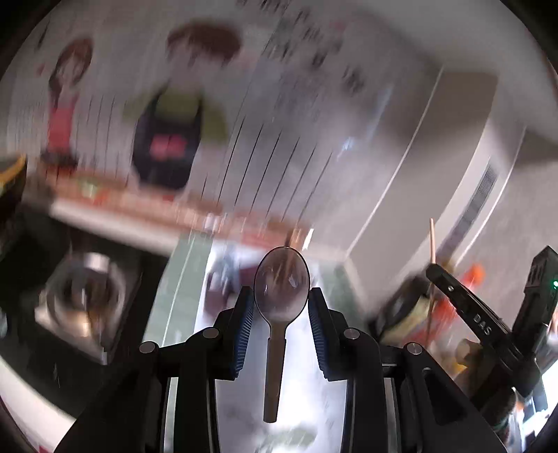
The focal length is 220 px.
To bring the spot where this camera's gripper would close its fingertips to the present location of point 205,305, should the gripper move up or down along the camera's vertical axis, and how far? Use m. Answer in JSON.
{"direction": "down", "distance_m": 0.102}

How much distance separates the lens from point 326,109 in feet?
1.27

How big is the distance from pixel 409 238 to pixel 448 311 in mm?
194

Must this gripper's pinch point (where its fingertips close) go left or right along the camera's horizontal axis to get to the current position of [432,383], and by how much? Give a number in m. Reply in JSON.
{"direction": "right", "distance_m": 0.052}

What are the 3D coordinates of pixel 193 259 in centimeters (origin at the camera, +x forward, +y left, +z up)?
(46.8, 20.1, -5.4)

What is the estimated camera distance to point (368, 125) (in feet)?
1.34

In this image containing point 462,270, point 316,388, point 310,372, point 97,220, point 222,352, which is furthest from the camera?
point 97,220

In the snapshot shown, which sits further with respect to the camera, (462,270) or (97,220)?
(97,220)

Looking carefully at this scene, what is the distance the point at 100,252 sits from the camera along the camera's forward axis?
0.35 meters

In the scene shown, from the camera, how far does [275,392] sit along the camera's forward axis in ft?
0.32

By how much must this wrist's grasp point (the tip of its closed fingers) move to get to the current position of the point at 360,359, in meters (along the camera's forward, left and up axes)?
(-0.070, -0.027, -0.007)

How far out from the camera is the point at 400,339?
423 millimetres

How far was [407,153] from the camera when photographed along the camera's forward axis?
1.464 ft

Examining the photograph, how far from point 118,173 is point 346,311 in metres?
0.67

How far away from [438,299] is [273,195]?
445 mm

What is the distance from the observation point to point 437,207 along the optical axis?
1.120ft

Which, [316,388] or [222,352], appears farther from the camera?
[316,388]

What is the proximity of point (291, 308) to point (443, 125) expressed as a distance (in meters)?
0.51

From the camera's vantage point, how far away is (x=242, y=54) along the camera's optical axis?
0.30 meters

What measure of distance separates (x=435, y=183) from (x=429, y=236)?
0.371 ft

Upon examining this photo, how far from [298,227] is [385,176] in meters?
0.26

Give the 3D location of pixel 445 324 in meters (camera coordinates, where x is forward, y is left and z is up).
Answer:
(0.345, -0.371, -0.199)

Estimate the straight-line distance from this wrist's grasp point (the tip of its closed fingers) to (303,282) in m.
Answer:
0.02

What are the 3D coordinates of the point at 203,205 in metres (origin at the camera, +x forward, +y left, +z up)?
(0.488, 0.182, 0.073)

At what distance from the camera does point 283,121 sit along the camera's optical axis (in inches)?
15.66

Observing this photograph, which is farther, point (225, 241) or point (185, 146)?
point (225, 241)

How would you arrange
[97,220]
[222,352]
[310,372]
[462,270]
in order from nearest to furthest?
[222,352]
[310,372]
[462,270]
[97,220]
